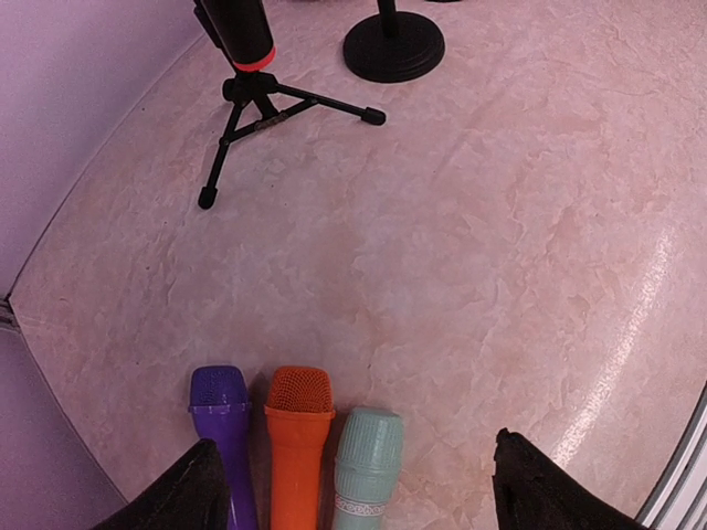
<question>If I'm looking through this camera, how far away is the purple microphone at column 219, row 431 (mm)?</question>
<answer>250 mm</answer>
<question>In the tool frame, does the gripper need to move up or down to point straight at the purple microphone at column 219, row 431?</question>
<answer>down</answer>
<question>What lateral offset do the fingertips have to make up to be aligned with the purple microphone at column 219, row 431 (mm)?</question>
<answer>left 97 mm</answer>
